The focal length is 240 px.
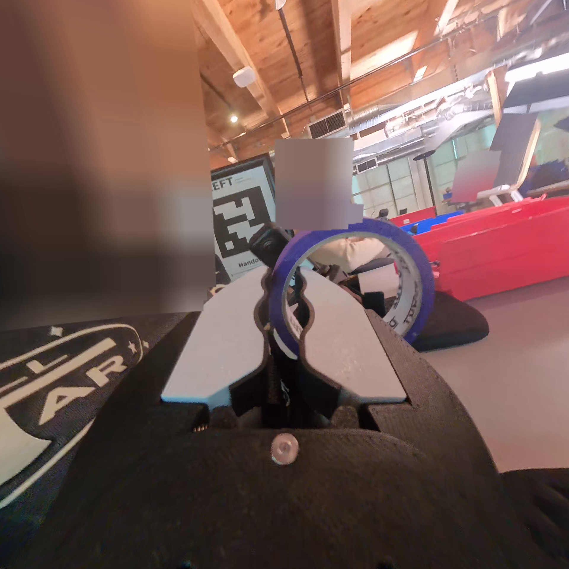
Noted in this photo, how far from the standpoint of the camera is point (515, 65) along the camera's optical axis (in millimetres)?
649

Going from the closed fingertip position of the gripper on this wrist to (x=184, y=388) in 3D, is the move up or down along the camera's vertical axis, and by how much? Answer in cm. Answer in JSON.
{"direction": "down", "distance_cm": 3.7}

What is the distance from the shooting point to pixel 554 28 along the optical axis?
333.9cm

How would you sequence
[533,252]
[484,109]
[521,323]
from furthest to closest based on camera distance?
[484,109] → [533,252] → [521,323]

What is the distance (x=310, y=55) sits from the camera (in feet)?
11.16

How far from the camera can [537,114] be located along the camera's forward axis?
85.2 cm

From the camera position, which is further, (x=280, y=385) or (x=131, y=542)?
(x=280, y=385)

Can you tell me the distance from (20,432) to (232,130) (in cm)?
552.9

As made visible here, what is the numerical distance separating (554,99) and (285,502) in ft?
3.34

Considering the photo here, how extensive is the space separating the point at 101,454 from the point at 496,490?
8.2 cm

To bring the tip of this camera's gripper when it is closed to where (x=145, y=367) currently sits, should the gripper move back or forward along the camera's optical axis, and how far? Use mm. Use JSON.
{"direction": "back", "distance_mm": 74}

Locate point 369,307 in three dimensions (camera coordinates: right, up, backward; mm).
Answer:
(103, -27, -288)

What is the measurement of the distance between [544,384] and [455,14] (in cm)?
560.5

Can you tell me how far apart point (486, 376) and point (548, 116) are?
6528mm

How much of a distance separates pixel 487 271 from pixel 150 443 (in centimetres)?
46.1

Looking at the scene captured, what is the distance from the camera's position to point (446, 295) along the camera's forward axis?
371 mm

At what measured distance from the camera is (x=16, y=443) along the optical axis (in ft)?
0.42

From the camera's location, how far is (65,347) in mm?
168

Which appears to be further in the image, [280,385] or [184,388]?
[280,385]

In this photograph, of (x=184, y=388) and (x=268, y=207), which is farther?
(x=268, y=207)

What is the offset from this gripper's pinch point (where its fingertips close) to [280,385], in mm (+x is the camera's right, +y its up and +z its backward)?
(-5, -138, -162)

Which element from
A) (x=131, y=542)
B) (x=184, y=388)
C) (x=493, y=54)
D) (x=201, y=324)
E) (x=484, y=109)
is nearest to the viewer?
(x=131, y=542)

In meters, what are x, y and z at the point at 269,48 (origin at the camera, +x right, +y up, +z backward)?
(-0.192, 3.085, -3.116)

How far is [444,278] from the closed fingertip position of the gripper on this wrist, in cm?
33.6

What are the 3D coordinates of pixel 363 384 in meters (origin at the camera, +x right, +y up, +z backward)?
(0.022, -0.028, -0.067)

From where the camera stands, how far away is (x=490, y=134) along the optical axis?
4.98m

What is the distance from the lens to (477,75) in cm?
378.4
